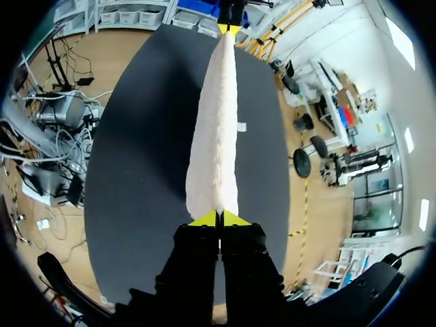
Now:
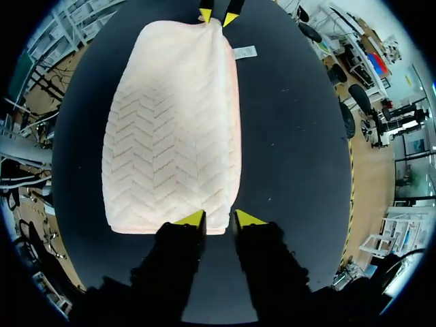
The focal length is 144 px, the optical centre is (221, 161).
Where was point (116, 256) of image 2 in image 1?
[151, 237]
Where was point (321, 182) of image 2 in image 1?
[271, 204]
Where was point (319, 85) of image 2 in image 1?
[281, 147]
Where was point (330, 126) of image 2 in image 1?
[282, 173]
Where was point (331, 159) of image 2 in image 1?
[279, 192]
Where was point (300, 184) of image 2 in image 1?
[258, 203]
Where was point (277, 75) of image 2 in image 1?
[257, 141]
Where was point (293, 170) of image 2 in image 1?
[256, 195]
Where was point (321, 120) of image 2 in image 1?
[277, 170]
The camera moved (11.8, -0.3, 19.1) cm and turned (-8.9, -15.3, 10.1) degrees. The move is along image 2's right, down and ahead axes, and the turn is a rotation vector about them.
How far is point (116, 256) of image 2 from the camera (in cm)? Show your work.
Match in image 1: (151, 237)
Lens distortion: too large to triangulate
Estimated depth ≈ 15.1 cm
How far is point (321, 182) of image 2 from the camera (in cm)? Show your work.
Match in image 1: (271, 204)
Lens distortion: too large to triangulate
Estimated depth ≈ 22.1 cm
